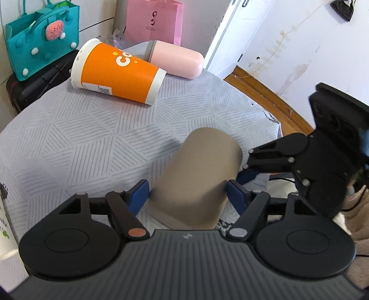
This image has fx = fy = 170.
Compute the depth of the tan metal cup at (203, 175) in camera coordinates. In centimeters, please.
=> The depth is 15.3 centimeters.
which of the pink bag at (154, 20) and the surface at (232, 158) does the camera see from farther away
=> I think the pink bag at (154, 20).
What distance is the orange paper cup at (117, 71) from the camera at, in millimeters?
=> Around 210 millimeters.
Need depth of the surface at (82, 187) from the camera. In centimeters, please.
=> 17.7 centimeters, roughly.
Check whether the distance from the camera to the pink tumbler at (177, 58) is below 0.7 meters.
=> Yes
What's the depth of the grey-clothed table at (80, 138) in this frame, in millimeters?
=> I'd estimate 206 millimeters.
